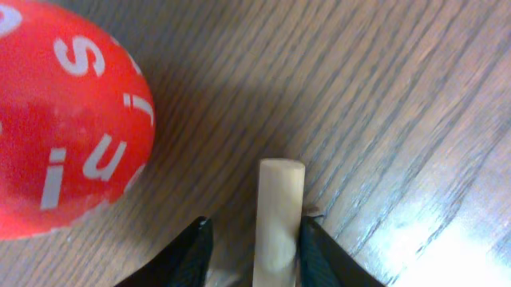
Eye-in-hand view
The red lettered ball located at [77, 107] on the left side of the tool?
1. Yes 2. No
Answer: 1. Yes
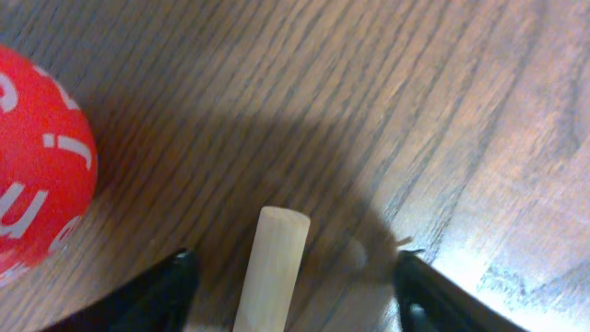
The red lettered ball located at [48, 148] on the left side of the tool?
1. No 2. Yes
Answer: 2. Yes
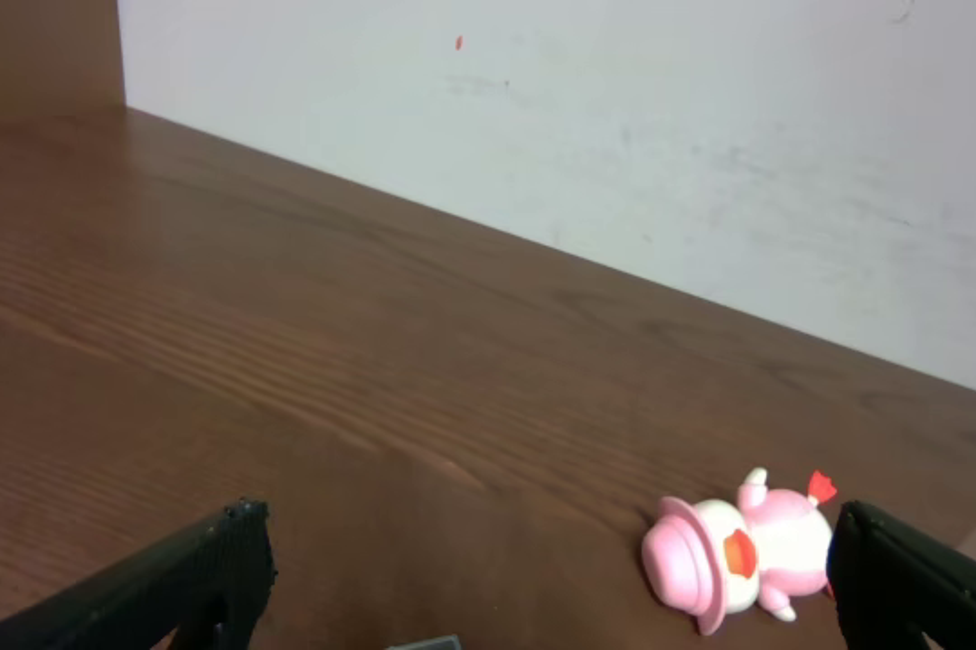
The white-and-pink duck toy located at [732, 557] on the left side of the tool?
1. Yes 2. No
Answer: 2. No
